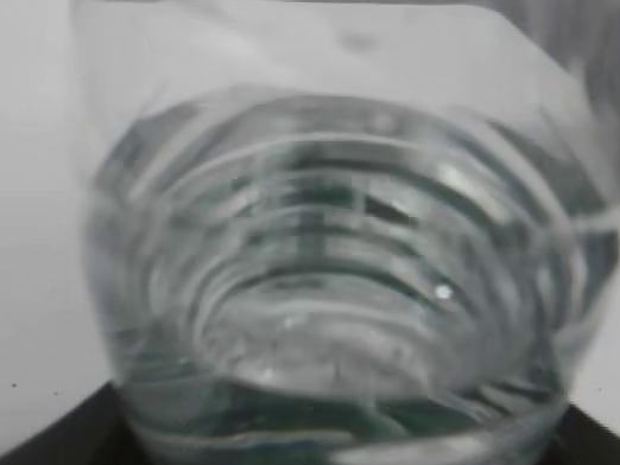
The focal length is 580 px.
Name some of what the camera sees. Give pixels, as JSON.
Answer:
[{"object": "bottle", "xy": [337, 309]}]

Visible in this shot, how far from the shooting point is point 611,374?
0.182 meters

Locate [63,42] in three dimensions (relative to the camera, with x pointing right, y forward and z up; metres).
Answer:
(-0.163, 0.388, 0.126)

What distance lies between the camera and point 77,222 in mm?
228

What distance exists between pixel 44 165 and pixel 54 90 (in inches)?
3.39

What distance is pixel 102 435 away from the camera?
3.17 inches

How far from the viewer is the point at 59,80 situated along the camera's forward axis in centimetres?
33.9

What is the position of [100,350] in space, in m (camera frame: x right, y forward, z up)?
(-0.062, 0.176, -0.035)

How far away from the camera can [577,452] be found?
76 mm

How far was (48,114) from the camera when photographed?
0.988 feet

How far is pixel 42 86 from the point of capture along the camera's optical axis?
1.081 feet

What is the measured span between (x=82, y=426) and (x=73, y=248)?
0.472 feet

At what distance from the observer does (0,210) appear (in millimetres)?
232

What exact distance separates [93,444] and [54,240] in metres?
0.156

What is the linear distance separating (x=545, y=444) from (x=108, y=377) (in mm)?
126
